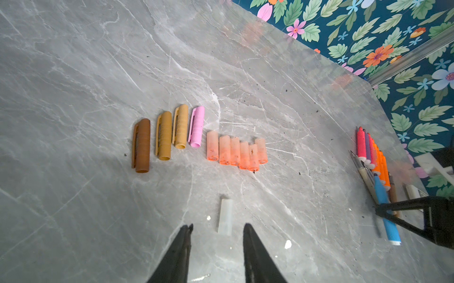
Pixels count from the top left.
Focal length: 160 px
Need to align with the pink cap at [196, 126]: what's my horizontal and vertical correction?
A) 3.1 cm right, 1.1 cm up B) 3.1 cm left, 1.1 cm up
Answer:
B
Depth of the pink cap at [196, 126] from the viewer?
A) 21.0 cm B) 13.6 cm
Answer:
A
